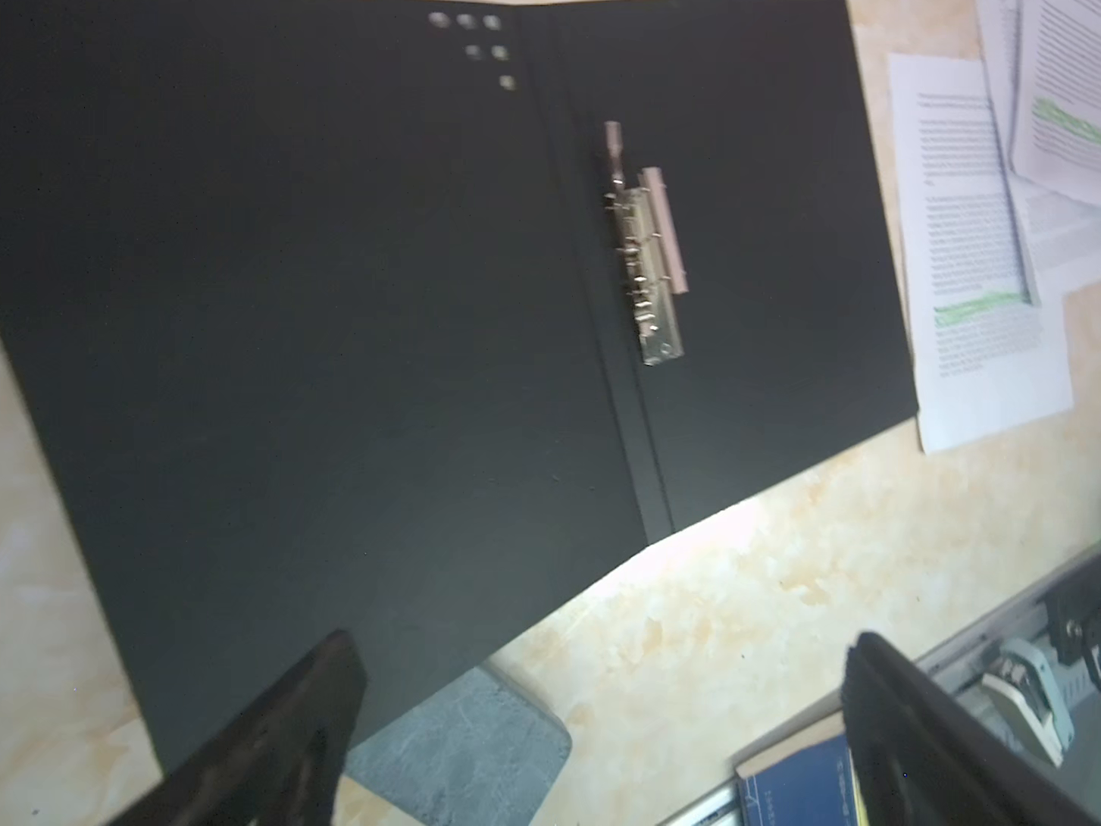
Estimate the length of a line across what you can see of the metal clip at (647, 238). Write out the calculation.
True span ≈ 3.3 cm
Edge pixels: (620, 245), (674, 233)
Span in pixels = √((674 - 620)² + (245 - 233)²) = 55 px
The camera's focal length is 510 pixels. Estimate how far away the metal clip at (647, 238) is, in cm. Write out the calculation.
Depth = focal length · true span / span in pixels = 510 · 3.3 / 55 = 30.6 cm
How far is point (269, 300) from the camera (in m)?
0.24
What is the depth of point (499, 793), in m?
0.26
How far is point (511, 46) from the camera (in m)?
0.28
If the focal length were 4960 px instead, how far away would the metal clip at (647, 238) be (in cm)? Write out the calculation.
Depth = focal length · true span / span in pixels = 4960 · 3.3 / 55 = 297.6 cm
